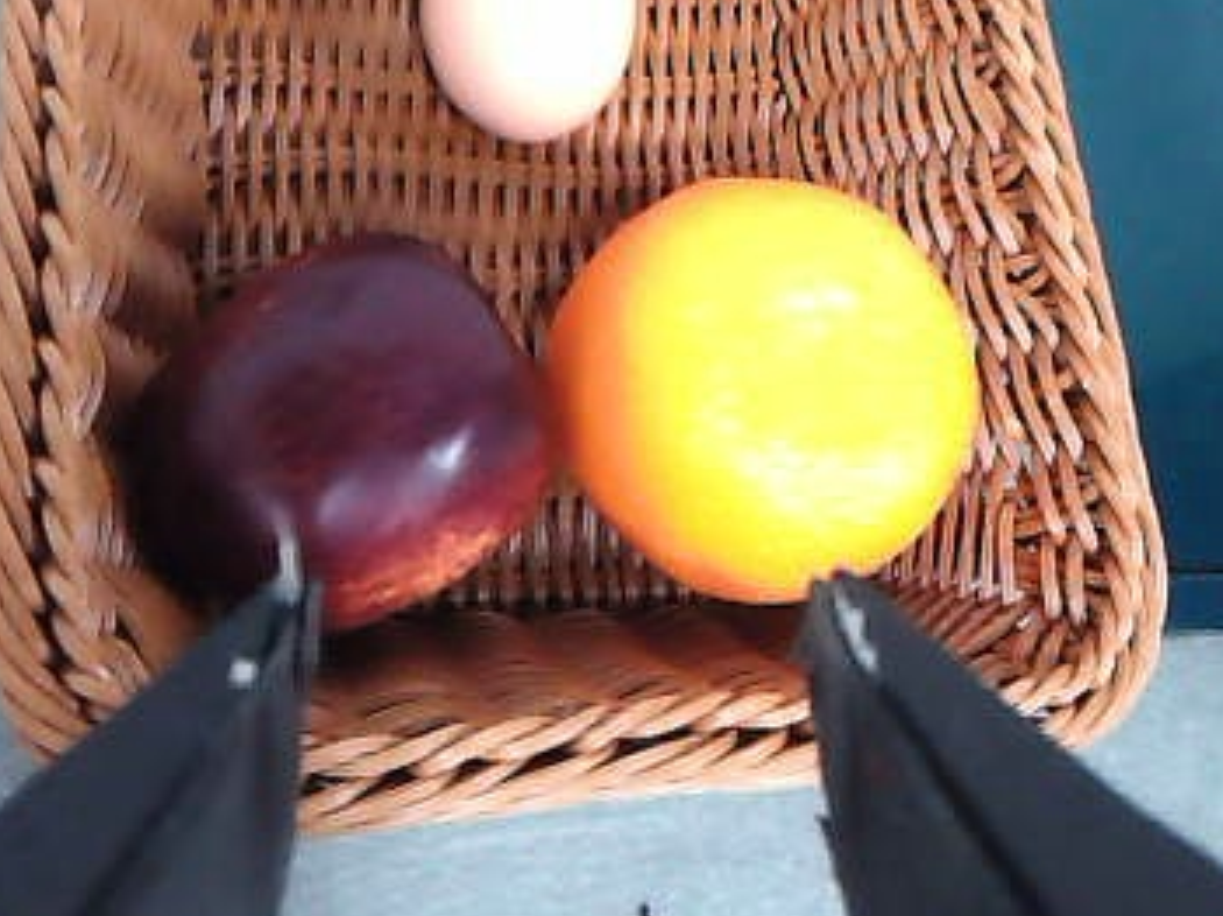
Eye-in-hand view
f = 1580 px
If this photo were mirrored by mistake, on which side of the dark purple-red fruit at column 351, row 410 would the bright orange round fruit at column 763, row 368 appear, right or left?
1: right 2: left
2

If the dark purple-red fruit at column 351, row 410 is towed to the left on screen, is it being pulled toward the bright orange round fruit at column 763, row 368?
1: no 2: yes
1

